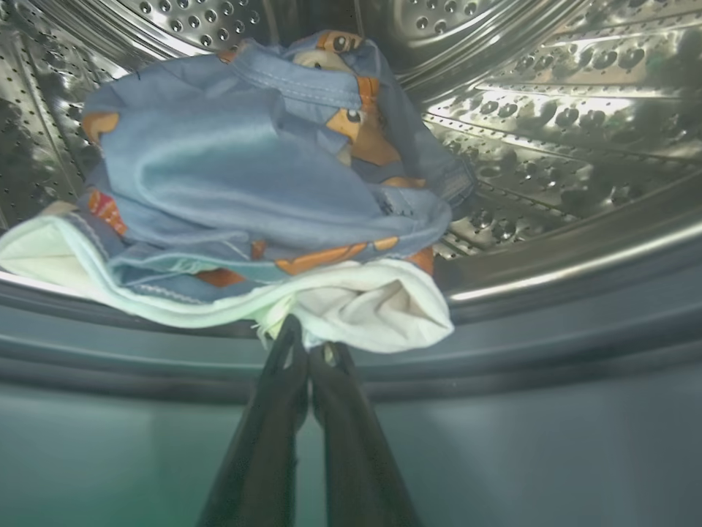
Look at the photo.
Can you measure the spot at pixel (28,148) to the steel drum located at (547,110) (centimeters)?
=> Around 37.1 cm.
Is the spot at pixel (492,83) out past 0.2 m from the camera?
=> yes
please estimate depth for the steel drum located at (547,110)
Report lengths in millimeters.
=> Its depth is about 276 mm.
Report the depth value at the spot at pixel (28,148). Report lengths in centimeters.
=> Depth: 21.6 cm.
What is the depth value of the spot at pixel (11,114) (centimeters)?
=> The camera is 21.3 cm from the spot at pixel (11,114).
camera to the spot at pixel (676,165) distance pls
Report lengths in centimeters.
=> That's 21.1 cm.
